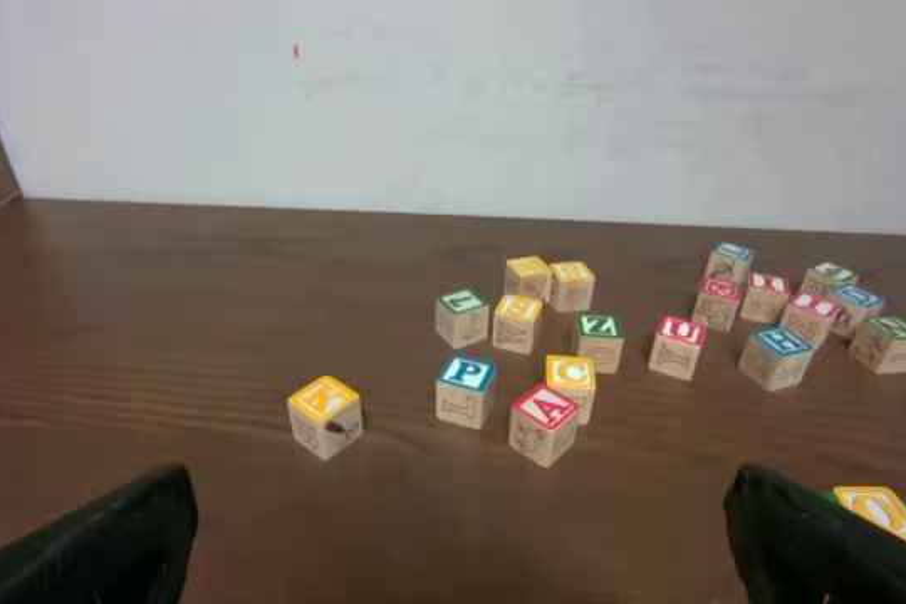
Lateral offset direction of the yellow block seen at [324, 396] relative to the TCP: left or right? left
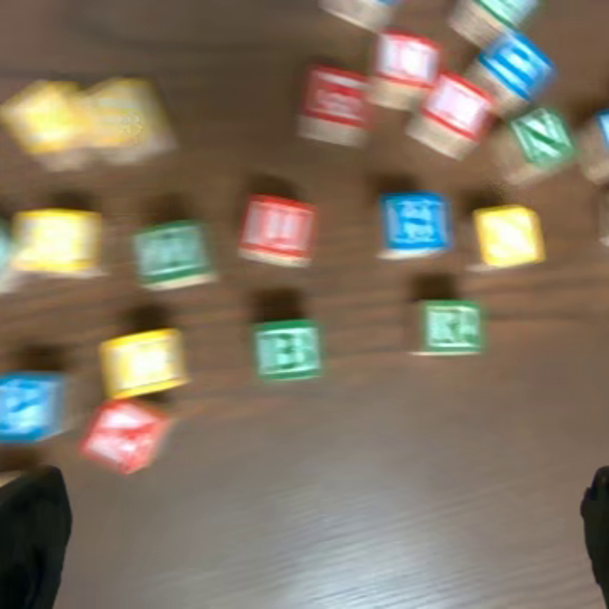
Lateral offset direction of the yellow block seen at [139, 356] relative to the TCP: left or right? left
